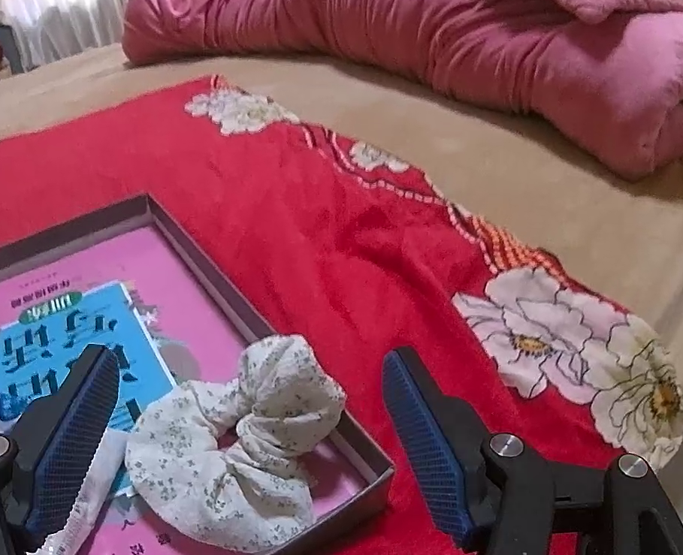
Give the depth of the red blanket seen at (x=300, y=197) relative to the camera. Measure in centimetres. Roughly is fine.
The camera is 37 centimetres from the red blanket seen at (x=300, y=197).
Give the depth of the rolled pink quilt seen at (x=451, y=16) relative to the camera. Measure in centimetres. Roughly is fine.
The camera is 51 centimetres from the rolled pink quilt seen at (x=451, y=16).
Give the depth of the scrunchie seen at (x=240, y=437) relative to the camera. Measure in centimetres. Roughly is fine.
The camera is 17 centimetres from the scrunchie seen at (x=240, y=437).
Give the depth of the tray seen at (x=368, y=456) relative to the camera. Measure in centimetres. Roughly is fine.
The camera is 18 centimetres from the tray seen at (x=368, y=456).
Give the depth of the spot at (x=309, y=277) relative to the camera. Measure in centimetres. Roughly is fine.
The camera is 29 centimetres from the spot at (x=309, y=277).
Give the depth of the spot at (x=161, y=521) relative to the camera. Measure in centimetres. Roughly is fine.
The camera is 17 centimetres from the spot at (x=161, y=521).
